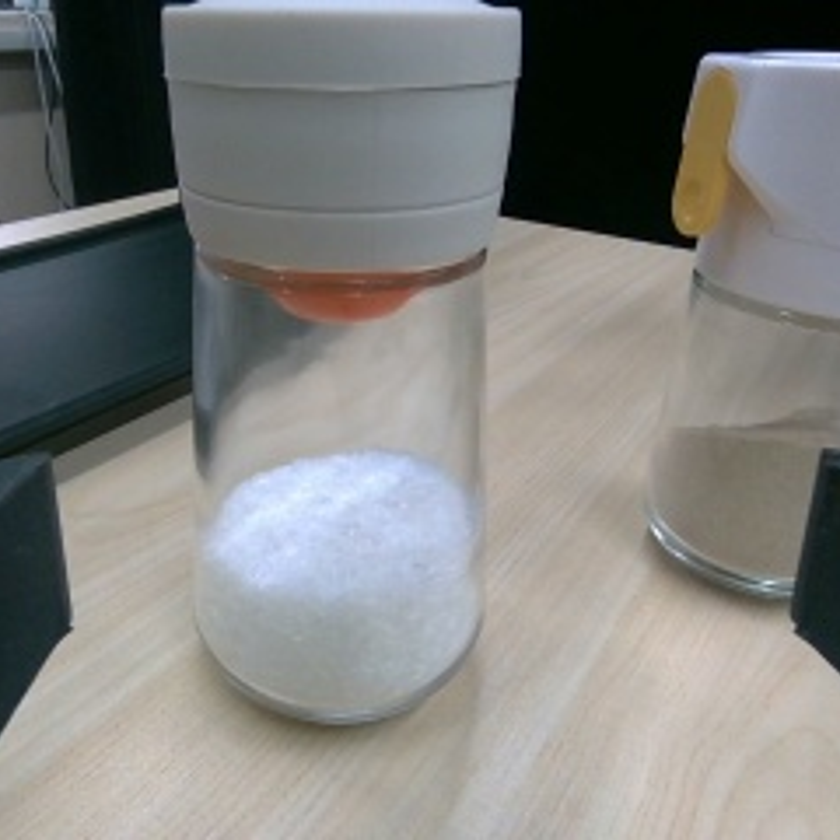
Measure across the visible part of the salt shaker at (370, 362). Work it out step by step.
True size ≈ 4.9 cm
Opposite edges: (194, 362), (481, 362)
Size in pixels = 481 − 194 = 287 px
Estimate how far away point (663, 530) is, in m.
0.196
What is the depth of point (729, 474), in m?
0.174
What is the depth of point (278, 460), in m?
0.126
